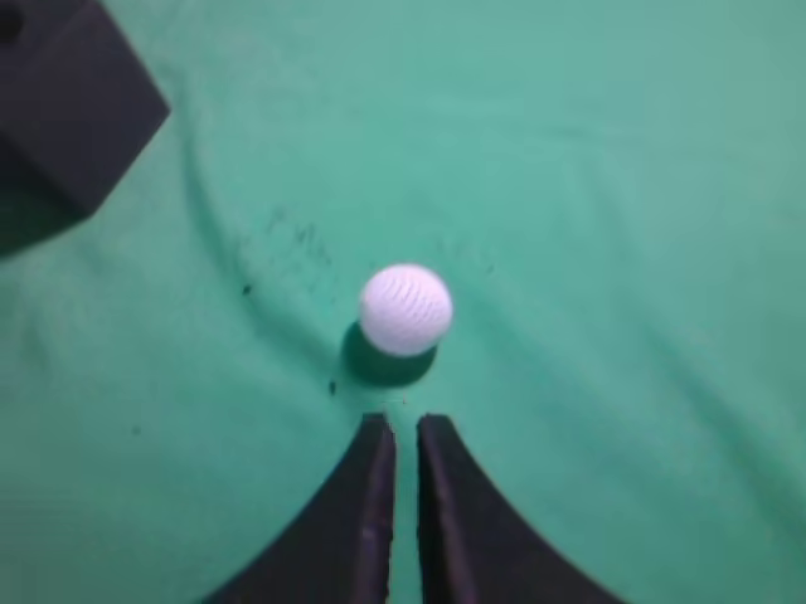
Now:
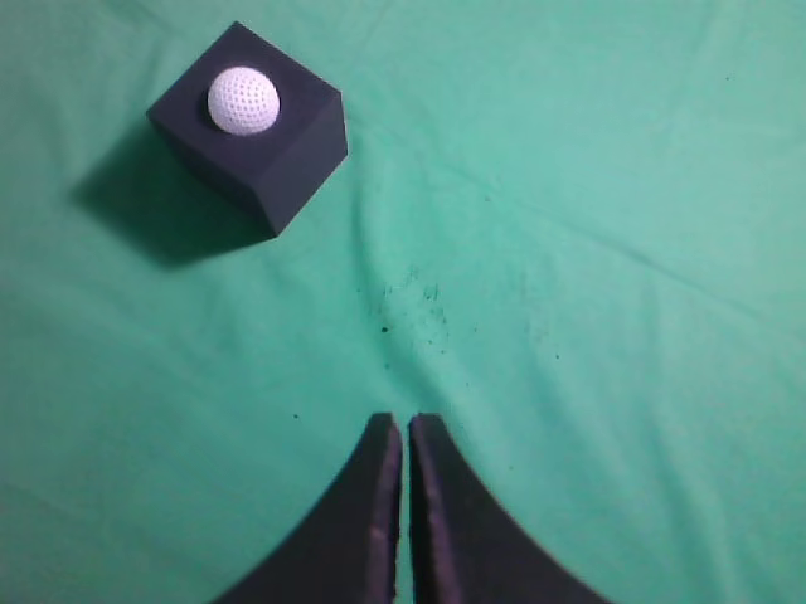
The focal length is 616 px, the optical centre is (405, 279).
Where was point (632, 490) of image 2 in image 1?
[641, 415]
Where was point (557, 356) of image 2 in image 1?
[488, 268]
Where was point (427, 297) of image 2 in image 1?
[300, 239]
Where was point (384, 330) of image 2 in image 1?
[247, 290]
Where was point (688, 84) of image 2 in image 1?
out of view
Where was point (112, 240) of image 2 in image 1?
out of view
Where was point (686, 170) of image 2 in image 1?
[592, 29]
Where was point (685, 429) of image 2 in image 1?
[689, 316]
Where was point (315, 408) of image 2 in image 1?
[161, 416]
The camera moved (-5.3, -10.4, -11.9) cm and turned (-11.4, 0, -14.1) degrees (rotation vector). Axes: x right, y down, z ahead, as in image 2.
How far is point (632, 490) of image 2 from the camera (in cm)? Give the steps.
Same point in image 1: (641, 415)
Lens distortion: small
Corrected for the turn = (641, 415) rotated by (11.4, 0, 14.1) degrees = (609, 343)
Parallax in y = 343 - 490 = -147 px
Pixels from centre = 343 - 279 = 64 px
Depth = (focal length · move down - pixels from centre · move ahead) / parallax = (616 · (-10.4) - 64 · (-11.9)) / (-147) = (-6406.4 - (-761.6)) / (-147) = -5644.8 / (-147) = 38.4 cm
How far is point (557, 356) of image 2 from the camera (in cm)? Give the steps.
Same point in image 1: (488, 268)
Lens distortion: small
Corrected for the turn = (488, 268) rotated by (11.4, 0, 14.1) degrees = (505, 166)
Parallax in y = 166 - 356 = -190 px
Pixels from centre = 166 - 279 = -113 px
Depth = (focal length · move down - pixels from centre · move ahead) / parallax = (616 · (-10.4) - (-113) · (-11.9)) / (-190) = (-6406.4 - 1344.7) / (-190) = -7751.1 / (-190) = 40.8 cm
